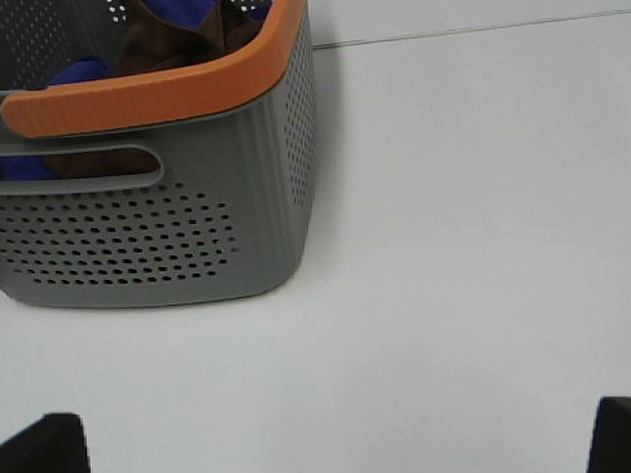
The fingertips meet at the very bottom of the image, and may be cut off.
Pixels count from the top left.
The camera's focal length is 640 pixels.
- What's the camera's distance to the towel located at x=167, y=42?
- 471 millimetres
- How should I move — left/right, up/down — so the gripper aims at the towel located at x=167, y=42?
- left 116 millimetres, then up 70 millimetres
